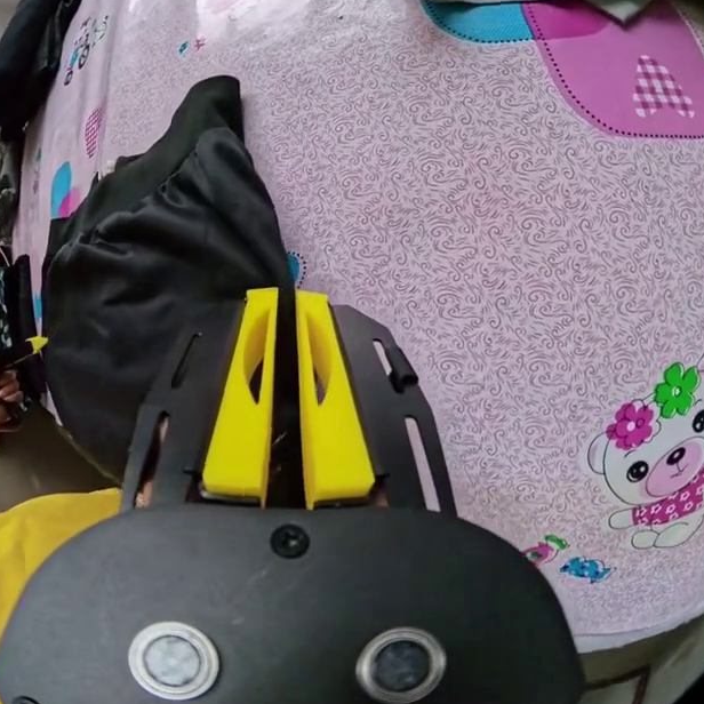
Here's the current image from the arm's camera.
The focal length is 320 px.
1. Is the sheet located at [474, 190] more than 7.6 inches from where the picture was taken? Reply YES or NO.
NO
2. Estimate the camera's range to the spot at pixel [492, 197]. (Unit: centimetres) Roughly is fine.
14 centimetres
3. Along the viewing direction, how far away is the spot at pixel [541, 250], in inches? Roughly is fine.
5 inches
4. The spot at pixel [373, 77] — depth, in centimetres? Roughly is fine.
14 centimetres
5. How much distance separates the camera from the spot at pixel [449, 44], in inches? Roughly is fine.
5 inches
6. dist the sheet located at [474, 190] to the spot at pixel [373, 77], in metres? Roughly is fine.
0.09 metres
